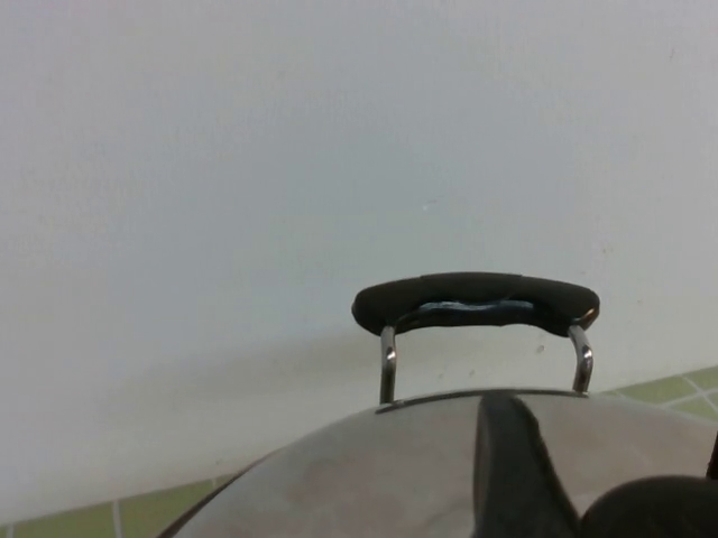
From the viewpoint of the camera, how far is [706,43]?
0.334 metres

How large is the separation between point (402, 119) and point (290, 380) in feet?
0.496

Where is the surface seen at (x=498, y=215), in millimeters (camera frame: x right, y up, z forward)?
(74, 32, 349)

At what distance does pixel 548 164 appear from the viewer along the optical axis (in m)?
0.342

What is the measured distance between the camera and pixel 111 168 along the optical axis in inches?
10.67

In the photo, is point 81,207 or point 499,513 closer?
point 499,513

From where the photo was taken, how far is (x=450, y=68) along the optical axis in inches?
11.68

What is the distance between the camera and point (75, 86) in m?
0.251

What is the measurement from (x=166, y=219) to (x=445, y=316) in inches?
5.14

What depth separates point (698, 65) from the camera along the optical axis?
0.340 m

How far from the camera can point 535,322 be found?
23.6 centimetres

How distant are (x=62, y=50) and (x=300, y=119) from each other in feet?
0.304

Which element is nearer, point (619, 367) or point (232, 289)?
point (232, 289)

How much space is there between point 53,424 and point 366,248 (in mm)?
173

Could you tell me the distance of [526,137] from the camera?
32.9 centimetres

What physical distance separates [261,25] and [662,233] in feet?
0.859

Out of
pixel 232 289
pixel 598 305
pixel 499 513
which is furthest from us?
pixel 232 289

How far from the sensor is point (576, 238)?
0.375 m

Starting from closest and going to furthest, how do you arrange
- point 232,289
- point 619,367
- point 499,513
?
point 499,513, point 232,289, point 619,367

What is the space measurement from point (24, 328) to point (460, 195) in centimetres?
20.9

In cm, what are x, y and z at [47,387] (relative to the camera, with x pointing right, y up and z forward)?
(-14.2, -5.0, 31.5)

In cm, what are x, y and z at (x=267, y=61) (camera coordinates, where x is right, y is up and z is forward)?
(-3.4, 8.6, 26.9)

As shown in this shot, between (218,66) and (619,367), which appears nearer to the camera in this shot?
(218,66)
